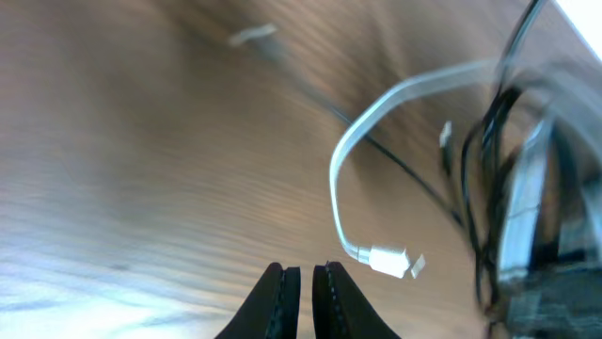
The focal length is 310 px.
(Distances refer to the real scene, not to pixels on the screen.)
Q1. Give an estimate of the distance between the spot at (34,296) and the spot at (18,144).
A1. 8.4 centimeters

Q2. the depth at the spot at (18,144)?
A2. 16.3 centimeters

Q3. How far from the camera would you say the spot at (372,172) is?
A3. 29.4 centimeters

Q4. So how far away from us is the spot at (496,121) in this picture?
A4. 41.0 centimeters

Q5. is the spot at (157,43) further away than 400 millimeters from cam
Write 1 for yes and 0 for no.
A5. 0

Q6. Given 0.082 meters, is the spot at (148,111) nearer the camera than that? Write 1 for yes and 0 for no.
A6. 0

